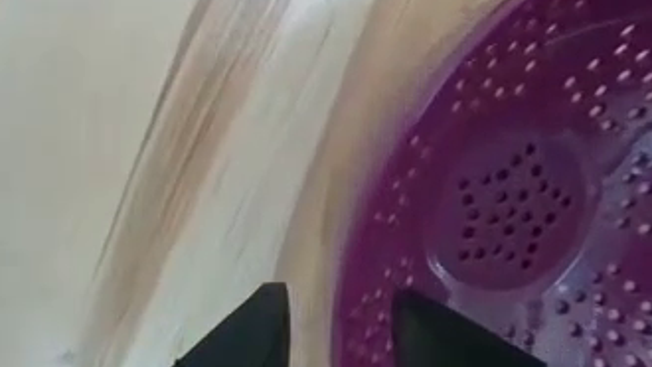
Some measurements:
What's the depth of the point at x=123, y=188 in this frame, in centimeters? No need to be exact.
16 cm

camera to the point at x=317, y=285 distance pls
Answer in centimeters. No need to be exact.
19 cm

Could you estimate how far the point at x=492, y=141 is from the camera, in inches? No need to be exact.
7 in

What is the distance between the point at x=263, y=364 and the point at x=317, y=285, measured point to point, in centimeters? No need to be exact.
11 cm

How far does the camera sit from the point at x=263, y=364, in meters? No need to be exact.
0.07 m

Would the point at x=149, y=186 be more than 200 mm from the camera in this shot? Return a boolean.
false

